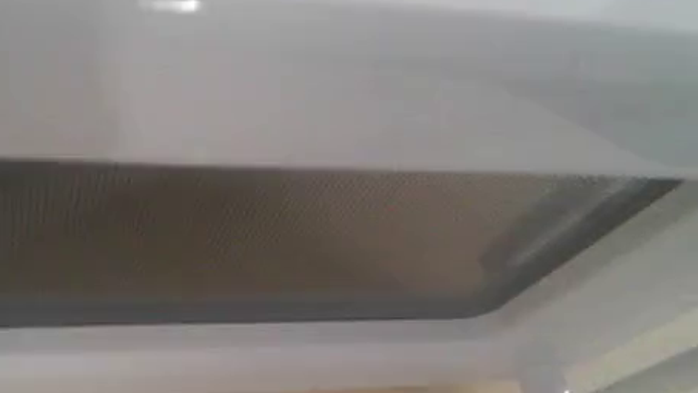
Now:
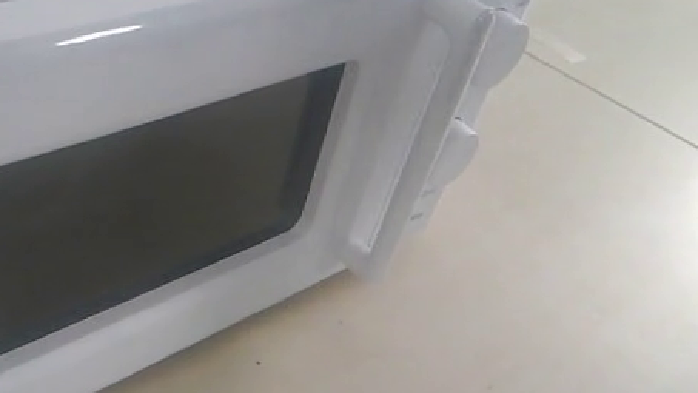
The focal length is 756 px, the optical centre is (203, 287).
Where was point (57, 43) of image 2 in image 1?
out of view
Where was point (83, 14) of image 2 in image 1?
out of view
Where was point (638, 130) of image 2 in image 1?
out of view
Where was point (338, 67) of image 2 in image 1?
out of view
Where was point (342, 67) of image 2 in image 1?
out of view
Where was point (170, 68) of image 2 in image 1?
out of view
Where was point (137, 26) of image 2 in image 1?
out of view
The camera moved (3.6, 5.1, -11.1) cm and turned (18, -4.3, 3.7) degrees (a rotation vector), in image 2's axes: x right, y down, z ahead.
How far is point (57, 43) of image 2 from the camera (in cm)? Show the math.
In image 1: out of view, so can't triangulate
Depth ≈ 27.5 cm
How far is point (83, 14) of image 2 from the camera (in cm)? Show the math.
In image 1: out of view, so can't triangulate
Depth ≈ 28.6 cm
